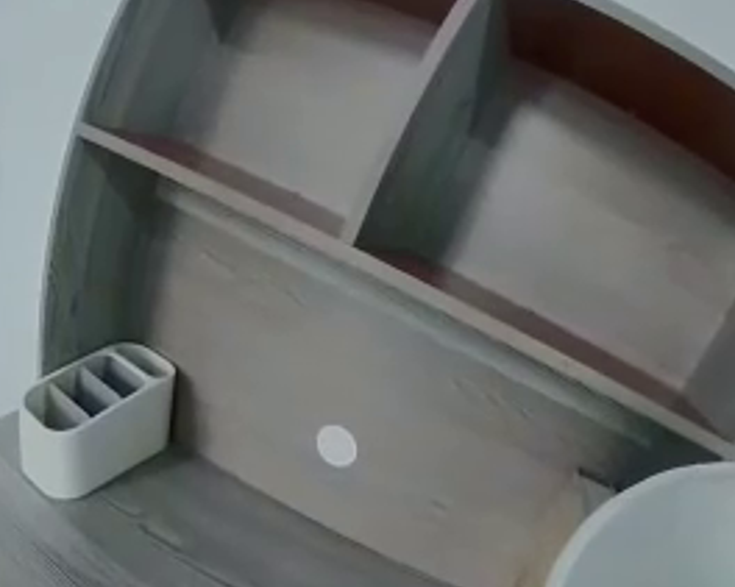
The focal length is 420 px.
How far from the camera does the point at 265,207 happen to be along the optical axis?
0.331 meters

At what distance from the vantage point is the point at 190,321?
0.551 m

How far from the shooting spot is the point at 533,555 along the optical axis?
14.53 inches

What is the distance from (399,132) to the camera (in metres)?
0.289

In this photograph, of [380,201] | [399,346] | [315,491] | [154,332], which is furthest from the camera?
[154,332]

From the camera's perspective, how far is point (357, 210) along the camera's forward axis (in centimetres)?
30.3

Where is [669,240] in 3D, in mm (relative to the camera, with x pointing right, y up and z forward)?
(272, 66, 333)

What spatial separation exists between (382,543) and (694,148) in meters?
0.560

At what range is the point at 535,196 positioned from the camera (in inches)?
15.14

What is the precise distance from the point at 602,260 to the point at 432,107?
0.205 m

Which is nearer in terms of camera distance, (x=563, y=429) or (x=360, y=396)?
(x=563, y=429)

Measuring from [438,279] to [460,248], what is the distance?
0.101m

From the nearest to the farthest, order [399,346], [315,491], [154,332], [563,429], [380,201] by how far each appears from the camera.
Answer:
[380,201] → [563,429] → [399,346] → [315,491] → [154,332]

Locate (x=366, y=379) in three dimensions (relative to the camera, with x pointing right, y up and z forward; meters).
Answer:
(-0.004, -0.091, 0.462)

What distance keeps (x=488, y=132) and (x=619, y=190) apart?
13.6 cm

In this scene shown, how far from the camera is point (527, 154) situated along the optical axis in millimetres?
386

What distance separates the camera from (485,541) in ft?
1.378

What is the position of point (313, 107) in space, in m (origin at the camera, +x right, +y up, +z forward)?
(-0.064, 0.196, 0.473)

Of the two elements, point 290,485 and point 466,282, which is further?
point 290,485

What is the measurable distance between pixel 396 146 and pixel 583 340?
0.767ft

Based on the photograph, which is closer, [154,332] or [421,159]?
[421,159]

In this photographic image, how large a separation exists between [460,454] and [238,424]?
0.936 ft

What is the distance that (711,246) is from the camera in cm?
31.5
